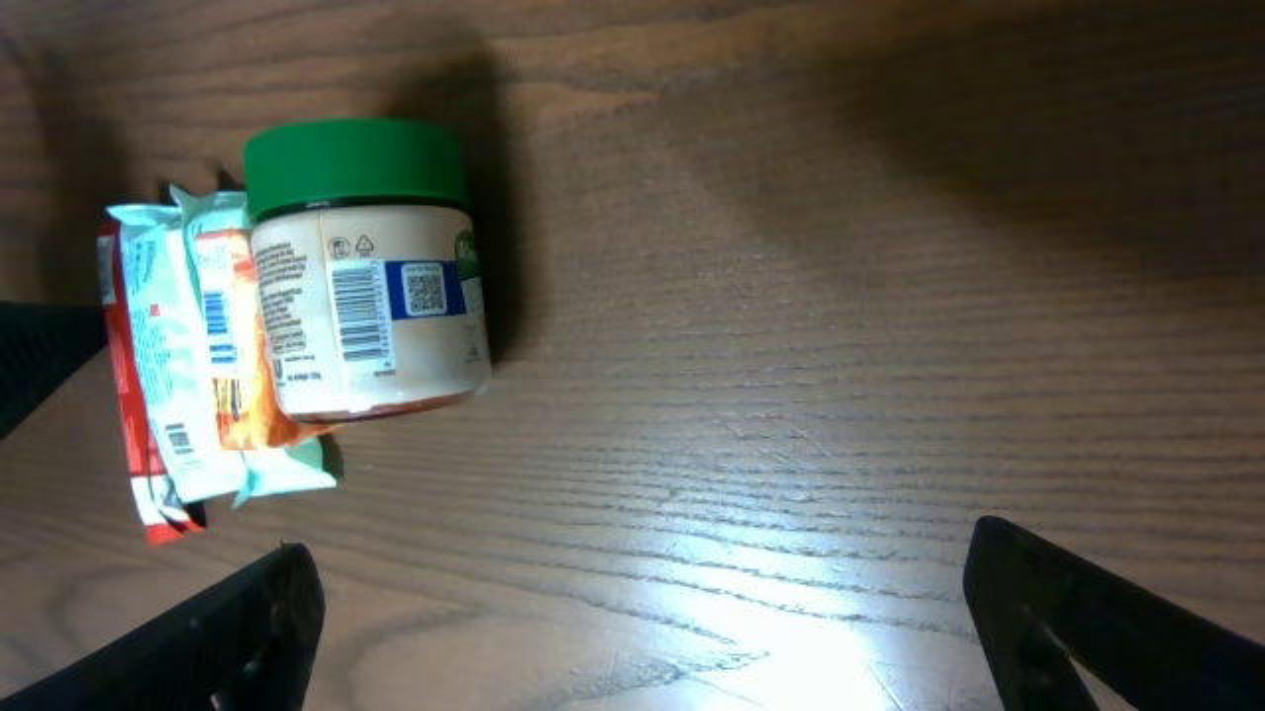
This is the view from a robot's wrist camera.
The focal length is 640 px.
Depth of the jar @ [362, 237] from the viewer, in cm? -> 18.0 centimetres, roughly.
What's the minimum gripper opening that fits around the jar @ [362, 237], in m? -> Maybe 0.062 metres.
